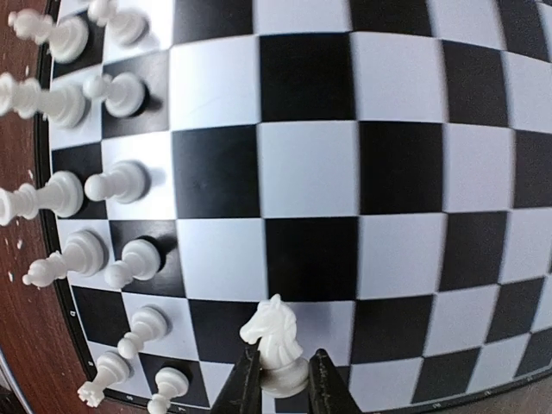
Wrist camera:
What's the distance from my viewpoint to the spot at pixel <142, 233>? (Unit: cm) Digits only.
10.3
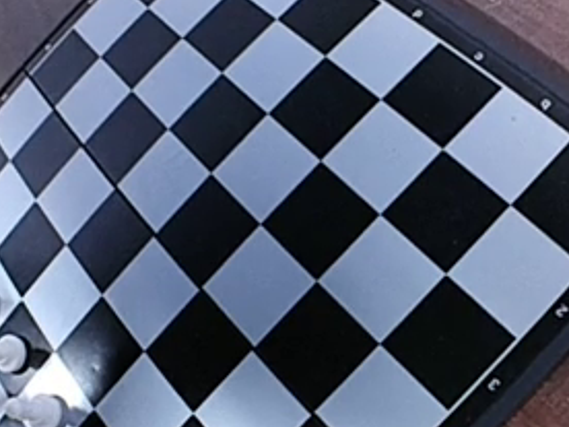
What's the distance from my viewpoint to the spot at pixel <491, 355>? (Unit: cm) Digits only.
21.0
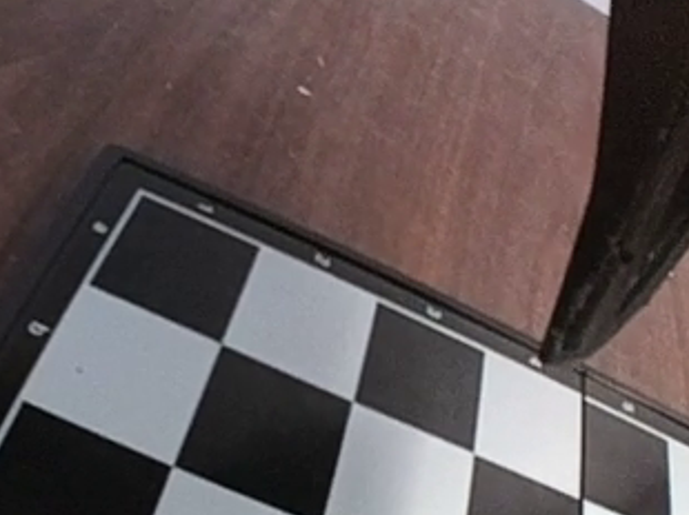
What's the distance from my viewpoint to the spot at pixel <207, 41>? (Unit: cm) Digits only.
25.6
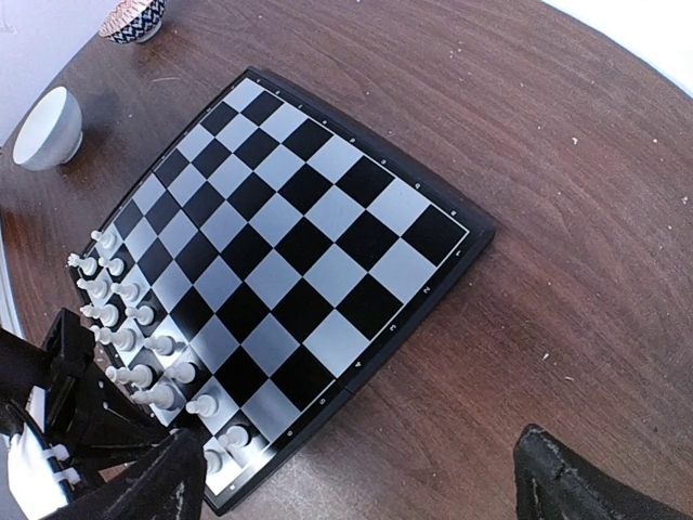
What's the distance from my viewpoint to the spot at pixel <478, 465>? (Unit: cm) Digits only.
20.3
